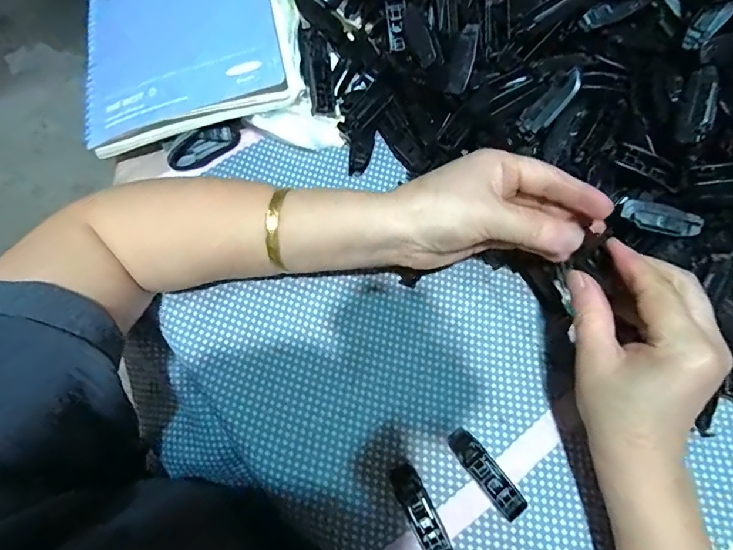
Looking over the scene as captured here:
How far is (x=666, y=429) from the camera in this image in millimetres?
225

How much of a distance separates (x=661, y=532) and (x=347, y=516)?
0.173 m

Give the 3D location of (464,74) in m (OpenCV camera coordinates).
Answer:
(0.071, -0.146, 0.328)

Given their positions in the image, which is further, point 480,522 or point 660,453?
point 480,522

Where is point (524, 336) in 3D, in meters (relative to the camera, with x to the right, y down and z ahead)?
(0.112, 0.044, 0.319)

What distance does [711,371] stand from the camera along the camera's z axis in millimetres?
210

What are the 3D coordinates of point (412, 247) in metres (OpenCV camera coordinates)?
(0.026, -0.016, 0.257)

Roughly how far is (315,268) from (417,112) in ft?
0.490

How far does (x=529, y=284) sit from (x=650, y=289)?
10.4 cm

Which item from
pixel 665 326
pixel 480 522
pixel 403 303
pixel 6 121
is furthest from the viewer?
pixel 6 121

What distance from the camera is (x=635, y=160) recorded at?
0.998ft

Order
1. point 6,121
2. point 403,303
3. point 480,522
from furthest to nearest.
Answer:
point 6,121
point 403,303
point 480,522

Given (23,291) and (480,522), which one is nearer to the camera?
(23,291)

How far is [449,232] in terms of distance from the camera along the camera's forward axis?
246 millimetres

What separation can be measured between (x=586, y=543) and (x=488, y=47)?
33.4 centimetres

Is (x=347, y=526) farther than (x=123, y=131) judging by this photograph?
No

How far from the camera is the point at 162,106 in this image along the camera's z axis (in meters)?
0.350

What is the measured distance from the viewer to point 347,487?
29.2cm

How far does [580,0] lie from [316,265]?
24.7cm

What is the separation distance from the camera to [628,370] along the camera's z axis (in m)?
0.229

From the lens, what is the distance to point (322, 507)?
0.288m

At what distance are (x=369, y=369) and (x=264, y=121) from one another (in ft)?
0.701

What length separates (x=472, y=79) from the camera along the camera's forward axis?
1.066ft
